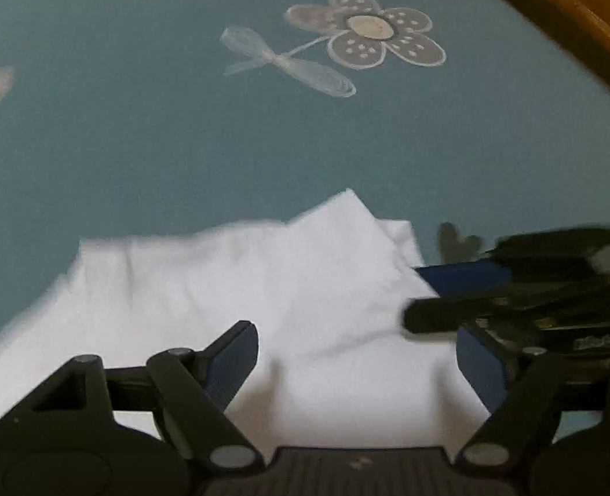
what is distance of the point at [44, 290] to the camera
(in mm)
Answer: The depth of the point at [44, 290] is 214 mm.
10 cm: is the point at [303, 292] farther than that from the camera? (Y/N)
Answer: Y.
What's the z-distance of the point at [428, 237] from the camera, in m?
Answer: The depth of the point at [428, 237] is 0.287 m.
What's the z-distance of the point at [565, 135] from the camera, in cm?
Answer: The point at [565, 135] sits 38.8 cm from the camera.
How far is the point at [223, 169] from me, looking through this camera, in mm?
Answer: The distance from the camera to the point at [223, 169] is 281 mm.
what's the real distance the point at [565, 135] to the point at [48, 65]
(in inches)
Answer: The estimated distance from the point at [48, 65] to the point at [565, 135] is 19.8 in.
